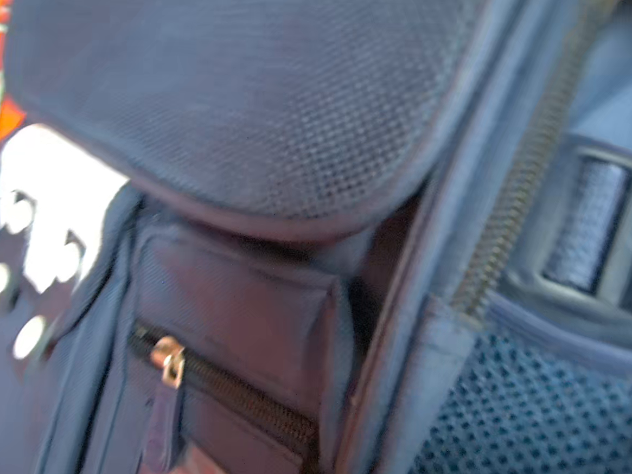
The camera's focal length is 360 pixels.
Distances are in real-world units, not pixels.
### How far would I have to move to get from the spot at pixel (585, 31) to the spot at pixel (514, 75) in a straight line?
0.015 metres

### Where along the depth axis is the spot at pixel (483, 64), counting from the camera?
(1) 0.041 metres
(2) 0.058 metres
(2) 0.058 metres

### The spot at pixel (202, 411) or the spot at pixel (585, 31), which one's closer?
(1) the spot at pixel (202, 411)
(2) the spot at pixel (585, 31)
(2) the spot at pixel (585, 31)

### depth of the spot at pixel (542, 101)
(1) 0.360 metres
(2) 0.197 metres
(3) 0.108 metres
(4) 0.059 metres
(4) 0.059 metres

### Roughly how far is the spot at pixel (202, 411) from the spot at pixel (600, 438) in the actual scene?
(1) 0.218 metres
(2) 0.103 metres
(2) 0.103 metres

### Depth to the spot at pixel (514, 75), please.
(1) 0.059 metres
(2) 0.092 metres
(1) 0.059 metres

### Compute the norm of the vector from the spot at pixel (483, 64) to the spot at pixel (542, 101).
0.012 metres

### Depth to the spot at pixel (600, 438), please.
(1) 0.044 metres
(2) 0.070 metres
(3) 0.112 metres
(2) 0.070 metres

